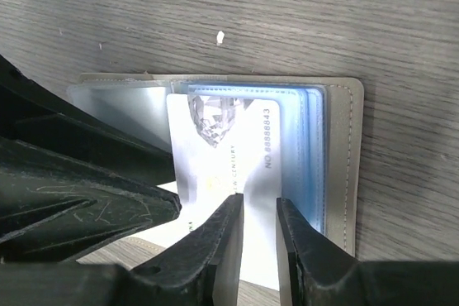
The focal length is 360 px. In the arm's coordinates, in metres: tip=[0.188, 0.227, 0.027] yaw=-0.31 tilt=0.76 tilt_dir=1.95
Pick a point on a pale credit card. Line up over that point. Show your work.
Pale credit card: at (224, 128)
Where the gripper would land: (261, 202)
Offset right in the image ≈ -0.017 m
Offset up in the image ≈ 0.030 m
Image right, in the arm's axes = (cos(yaw), sin(yaw)) = (cos(-0.31), sin(-0.31)) = (0.952, -0.305)
Image up, in the arm's axes = (-sin(yaw), cos(yaw)) = (0.305, 0.952)
Move = offset right * image right + offset up * image up = -0.017 * (0.952, -0.305) + 0.030 * (0.305, 0.952) = (-0.007, 0.034) m
Target = tip + move = (0.188, 0.227) + (-0.007, 0.034) = (0.181, 0.261) m
Length of the move = sqrt((-0.007)^2 + 0.034^2) = 0.035 m
Lined up before the move (within 0.02 m)? 0.035 >= 0.02, so no
